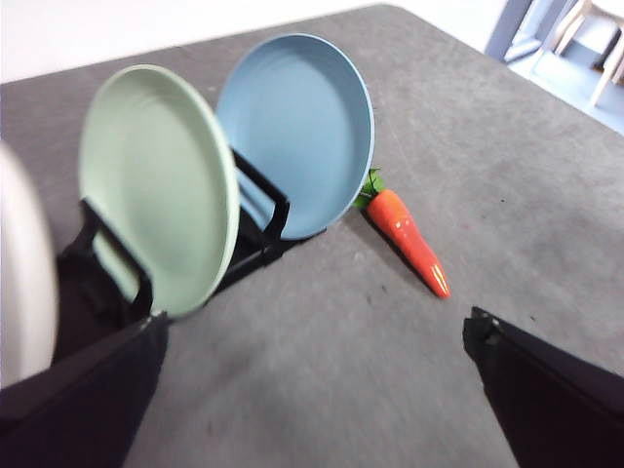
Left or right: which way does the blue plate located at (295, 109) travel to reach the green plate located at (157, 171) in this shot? Left.
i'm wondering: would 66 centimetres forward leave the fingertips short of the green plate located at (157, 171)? No.
